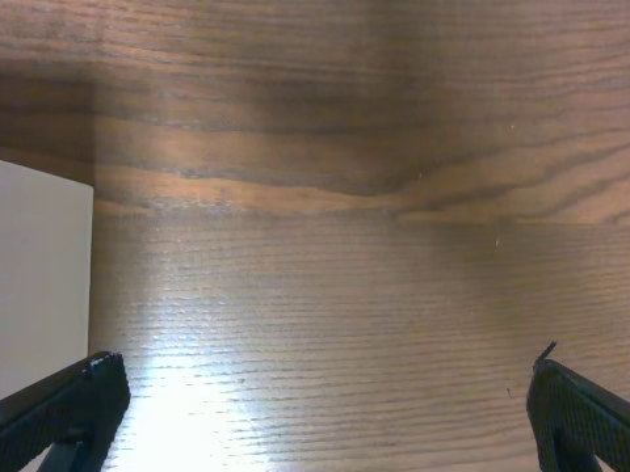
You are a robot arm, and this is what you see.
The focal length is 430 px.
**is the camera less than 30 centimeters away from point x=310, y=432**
yes

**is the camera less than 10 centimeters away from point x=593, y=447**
yes

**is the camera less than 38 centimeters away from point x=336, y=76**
yes

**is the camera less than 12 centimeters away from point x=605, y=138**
no

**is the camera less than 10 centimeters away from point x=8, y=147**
no

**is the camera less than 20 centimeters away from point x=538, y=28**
no

